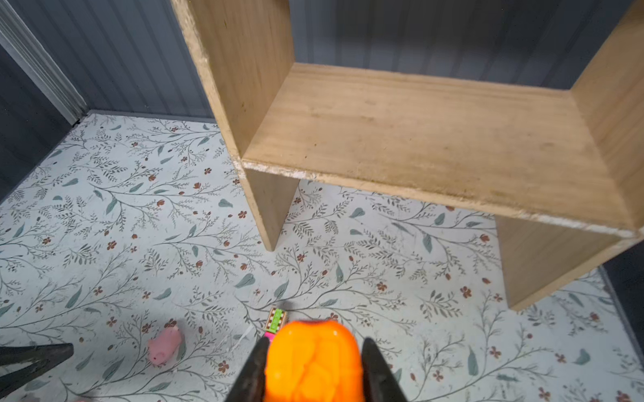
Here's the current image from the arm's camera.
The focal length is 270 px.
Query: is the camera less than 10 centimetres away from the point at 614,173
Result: nope
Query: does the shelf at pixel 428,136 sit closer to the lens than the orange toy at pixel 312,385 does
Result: nope
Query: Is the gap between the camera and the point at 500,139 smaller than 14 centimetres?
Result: nope
